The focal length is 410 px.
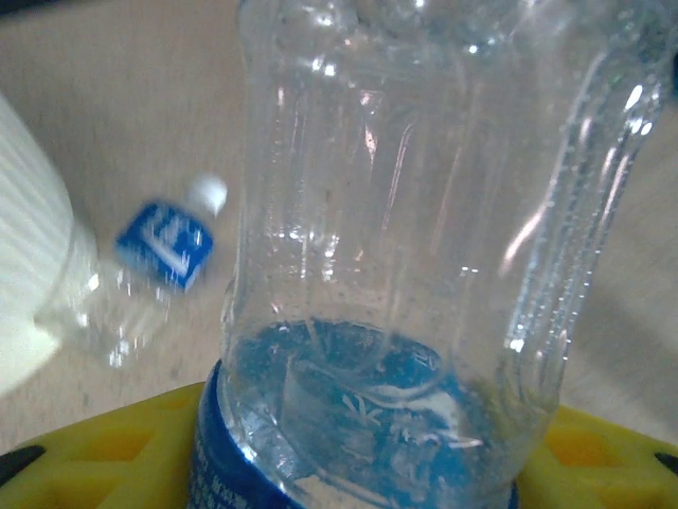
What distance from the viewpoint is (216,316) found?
0.34 metres

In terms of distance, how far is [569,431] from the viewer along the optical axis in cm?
6.9

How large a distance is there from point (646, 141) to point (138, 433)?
58.6 centimetres

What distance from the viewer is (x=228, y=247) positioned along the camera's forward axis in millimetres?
365

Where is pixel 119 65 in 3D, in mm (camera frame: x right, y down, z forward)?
(-229, -197, 426)

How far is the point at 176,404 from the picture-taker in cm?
7.9

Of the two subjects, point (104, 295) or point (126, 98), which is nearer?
point (104, 295)

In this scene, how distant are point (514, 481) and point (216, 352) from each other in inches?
11.63

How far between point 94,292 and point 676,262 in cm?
53.0

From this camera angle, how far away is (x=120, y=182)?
37.6 cm

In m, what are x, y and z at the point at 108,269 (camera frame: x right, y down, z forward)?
(-0.165, 0.011, 0.293)

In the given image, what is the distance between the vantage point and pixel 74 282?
29.6 centimetres

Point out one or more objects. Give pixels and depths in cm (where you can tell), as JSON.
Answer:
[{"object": "clear bottle", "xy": [424, 265]}, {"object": "white cap", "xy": [208, 193], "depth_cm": 33.2}, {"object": "white bin", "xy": [27, 286], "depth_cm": 25.0}, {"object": "speckled counter", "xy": [127, 95], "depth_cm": 41.3}]

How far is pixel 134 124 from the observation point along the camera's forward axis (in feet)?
1.32

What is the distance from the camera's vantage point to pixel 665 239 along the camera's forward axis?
42.6 centimetres

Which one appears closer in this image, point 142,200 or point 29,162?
point 29,162

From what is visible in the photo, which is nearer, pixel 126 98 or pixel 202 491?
pixel 202 491

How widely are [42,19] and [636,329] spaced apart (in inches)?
26.69
